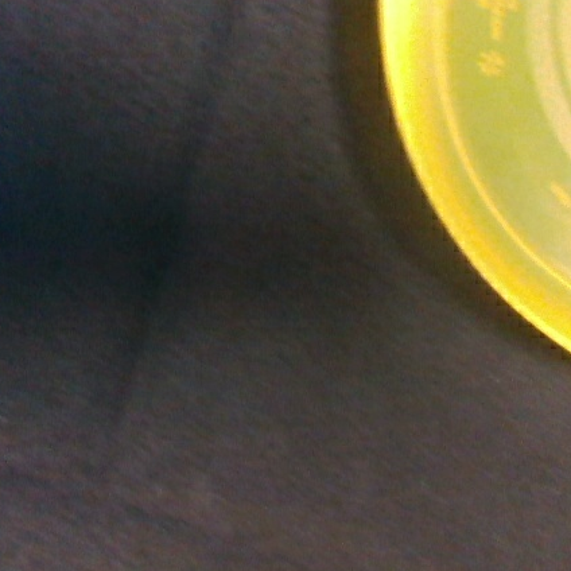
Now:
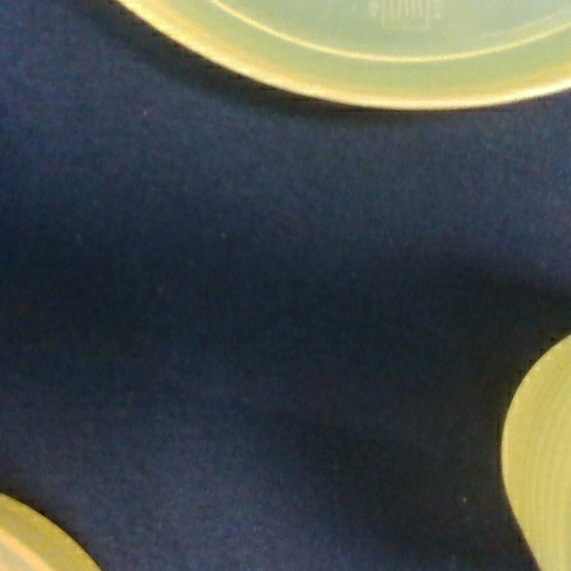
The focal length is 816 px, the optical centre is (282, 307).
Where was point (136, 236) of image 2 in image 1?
[475, 487]
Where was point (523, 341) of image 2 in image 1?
out of view
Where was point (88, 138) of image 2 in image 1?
[436, 395]
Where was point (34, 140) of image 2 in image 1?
[387, 394]
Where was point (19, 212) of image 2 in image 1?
[370, 458]
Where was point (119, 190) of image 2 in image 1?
[461, 444]
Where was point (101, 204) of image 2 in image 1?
[445, 455]
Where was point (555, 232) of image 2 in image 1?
out of view
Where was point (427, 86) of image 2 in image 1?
out of view
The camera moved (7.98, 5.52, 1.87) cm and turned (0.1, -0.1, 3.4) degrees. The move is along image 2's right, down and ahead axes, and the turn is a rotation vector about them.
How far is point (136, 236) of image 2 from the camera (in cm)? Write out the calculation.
Same point in image 1: (475, 487)
Lens distortion: small
Without the rotation = (475, 487) rotated by (-0.1, 0.1, -3.4) degrees = (487, 477)
Parallax in x = 487 - 136 = 351 px
Pixels from centre = 487 - 282 = 205 px
Depth = (focal length · move right - pixels from centre · move ahead) / parallax = (816 · 7.98 - 205 · 1.87) / 351 = (6511.68 - 383.35) / 351 = 6128.33 / 351 = 17.5 cm
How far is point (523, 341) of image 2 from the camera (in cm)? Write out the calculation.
Same point in image 1: out of view, so can't triangulate
Estimated depth ≈ 17.4 cm
